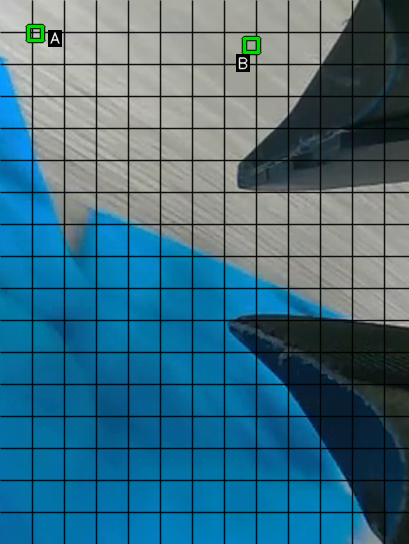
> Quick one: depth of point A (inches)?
6.8 inches
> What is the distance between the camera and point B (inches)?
8.1 inches
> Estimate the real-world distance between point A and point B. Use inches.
2.7 inches
